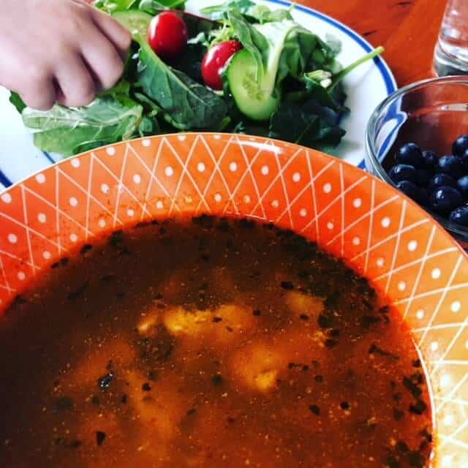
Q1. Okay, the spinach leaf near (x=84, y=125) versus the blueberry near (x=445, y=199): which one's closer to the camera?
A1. the blueberry

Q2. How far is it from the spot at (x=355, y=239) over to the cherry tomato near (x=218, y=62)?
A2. 16 centimeters

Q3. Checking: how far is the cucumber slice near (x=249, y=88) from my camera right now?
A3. 46 centimeters

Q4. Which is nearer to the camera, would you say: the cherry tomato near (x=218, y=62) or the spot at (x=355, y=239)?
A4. the spot at (x=355, y=239)

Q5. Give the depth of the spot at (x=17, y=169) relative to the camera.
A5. 44 centimeters

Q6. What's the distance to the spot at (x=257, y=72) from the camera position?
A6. 46 centimeters

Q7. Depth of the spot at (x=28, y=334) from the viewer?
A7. 35 centimeters

